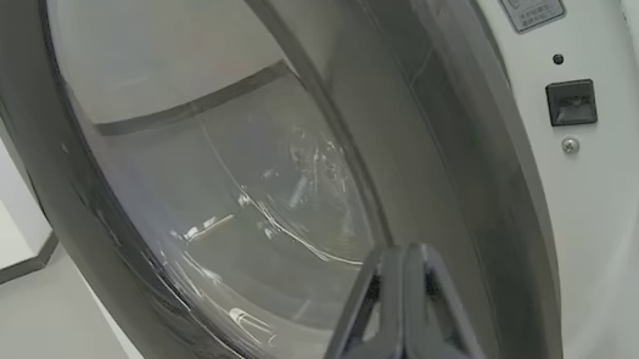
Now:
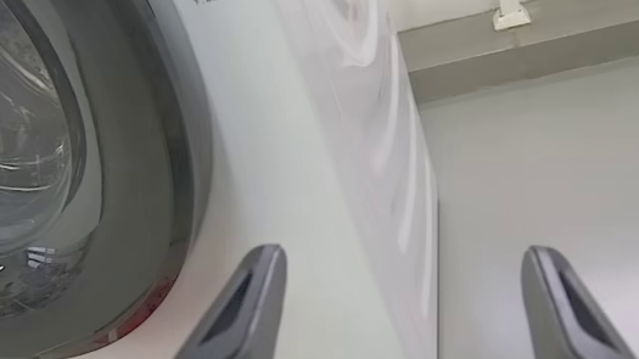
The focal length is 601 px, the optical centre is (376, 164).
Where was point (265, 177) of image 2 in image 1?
out of view
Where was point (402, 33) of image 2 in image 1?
out of view
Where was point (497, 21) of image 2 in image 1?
out of view
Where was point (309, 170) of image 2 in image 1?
out of view
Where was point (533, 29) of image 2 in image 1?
out of view
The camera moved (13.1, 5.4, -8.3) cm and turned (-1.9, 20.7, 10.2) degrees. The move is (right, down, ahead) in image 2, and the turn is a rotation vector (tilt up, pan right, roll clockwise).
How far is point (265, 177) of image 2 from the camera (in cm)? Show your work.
Match in image 1: out of view, so can't triangulate
Depth by eye ≈ 41.2 cm
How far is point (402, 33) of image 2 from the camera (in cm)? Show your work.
Match in image 1: out of view, so can't triangulate
Depth by eye ≈ 122.4 cm
